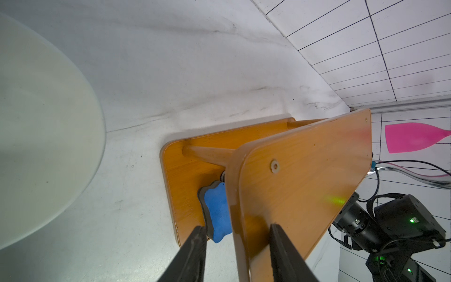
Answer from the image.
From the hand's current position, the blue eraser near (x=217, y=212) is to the left.
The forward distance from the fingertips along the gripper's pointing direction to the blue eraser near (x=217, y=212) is 8cm.
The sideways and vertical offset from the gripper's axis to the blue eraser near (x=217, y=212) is 2cm to the left and 8cm down.
